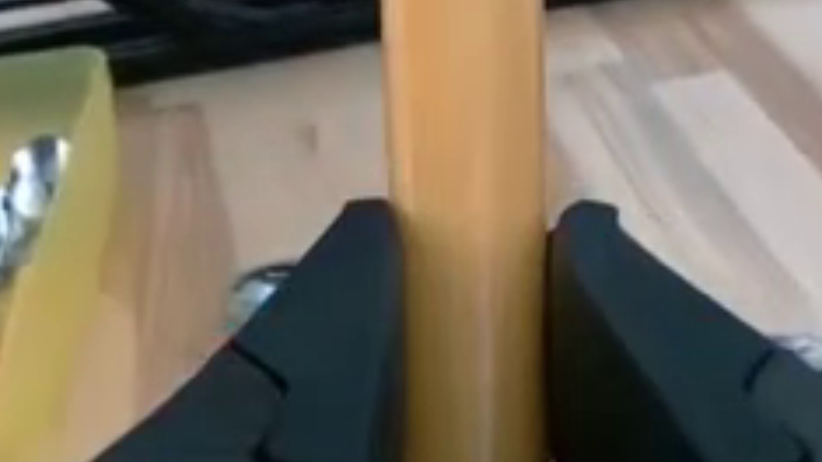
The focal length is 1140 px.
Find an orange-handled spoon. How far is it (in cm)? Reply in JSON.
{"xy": [456, 57], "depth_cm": 10.5}
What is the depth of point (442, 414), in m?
0.095
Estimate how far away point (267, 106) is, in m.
0.630
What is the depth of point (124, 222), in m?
0.551
